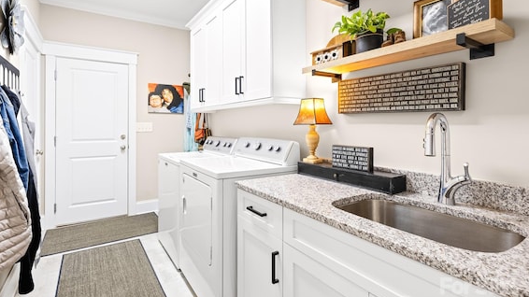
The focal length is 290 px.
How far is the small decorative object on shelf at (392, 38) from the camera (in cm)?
139.0
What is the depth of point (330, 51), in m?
1.655
